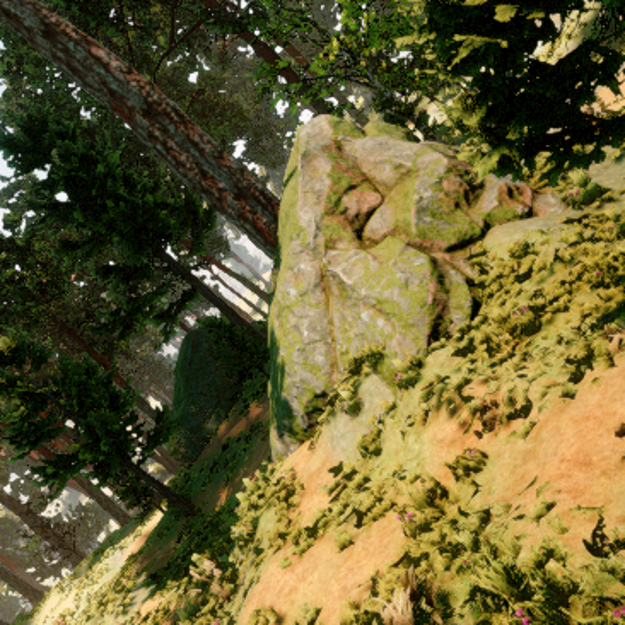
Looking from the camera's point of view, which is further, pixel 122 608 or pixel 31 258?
pixel 31 258

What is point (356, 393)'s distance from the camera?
9.07 metres

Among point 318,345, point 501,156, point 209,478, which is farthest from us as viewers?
point 209,478

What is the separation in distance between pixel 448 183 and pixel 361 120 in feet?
134

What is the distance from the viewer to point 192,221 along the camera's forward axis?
23036mm

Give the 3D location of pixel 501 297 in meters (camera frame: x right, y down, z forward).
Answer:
(2.80, -0.22, 8.34)

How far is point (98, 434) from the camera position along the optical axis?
16768 millimetres

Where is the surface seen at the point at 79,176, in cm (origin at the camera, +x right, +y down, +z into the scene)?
(-859, -499, 1964)

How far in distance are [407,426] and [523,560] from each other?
3.47 m

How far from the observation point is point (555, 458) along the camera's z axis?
16.6 ft

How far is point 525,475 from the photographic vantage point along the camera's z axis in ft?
17.4

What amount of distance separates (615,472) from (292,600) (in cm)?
444

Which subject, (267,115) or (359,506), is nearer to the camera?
(359,506)

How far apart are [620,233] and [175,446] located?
1813cm

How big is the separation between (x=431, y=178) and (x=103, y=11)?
21264mm

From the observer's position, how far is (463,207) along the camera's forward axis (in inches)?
403

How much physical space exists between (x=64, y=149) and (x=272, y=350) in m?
13.5

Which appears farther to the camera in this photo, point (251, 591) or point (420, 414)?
point (251, 591)

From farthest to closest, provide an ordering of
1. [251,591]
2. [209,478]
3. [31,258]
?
[31,258] → [209,478] → [251,591]

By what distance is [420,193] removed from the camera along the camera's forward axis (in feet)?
34.1

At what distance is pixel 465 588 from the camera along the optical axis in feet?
14.7

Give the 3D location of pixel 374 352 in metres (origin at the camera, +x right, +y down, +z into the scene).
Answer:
(1.01, 0.66, 9.09)

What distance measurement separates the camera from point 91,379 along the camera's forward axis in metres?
17.1
